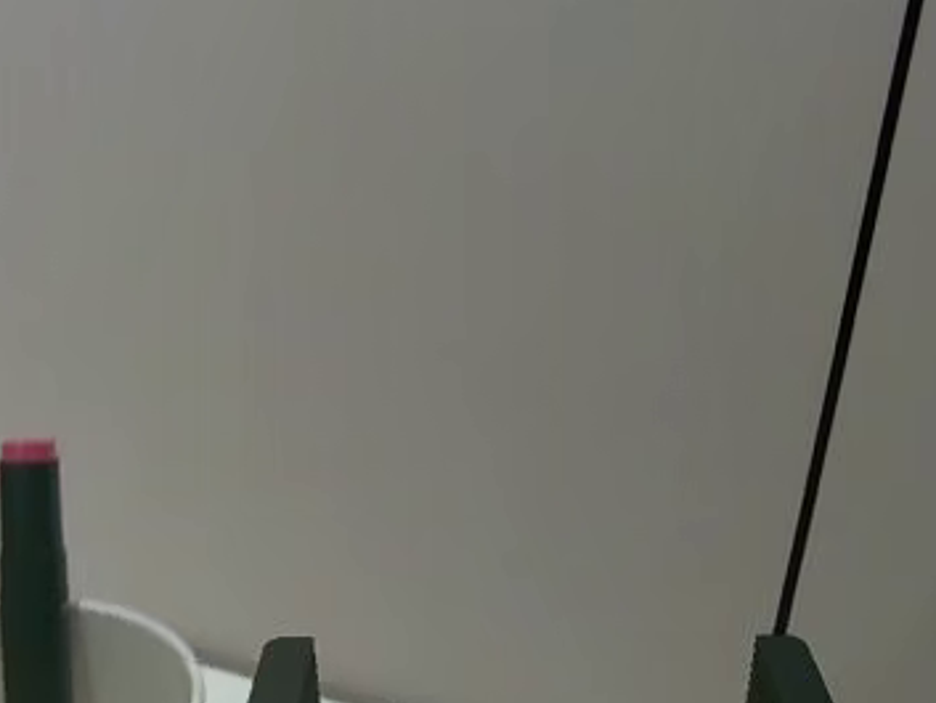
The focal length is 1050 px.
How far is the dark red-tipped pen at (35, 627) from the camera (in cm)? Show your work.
True size ≈ 1.6 cm
Opposite edges: (0, 629), (66, 626)
Apparent size = √((66 - 0)² + (629 - 626)²) = 66 px
Depth = focal length · true size / apparent size = 1050 · 1.6 / 66 = 25.5 cm
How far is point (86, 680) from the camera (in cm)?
27.0
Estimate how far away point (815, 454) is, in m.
0.344
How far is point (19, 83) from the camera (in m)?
0.382
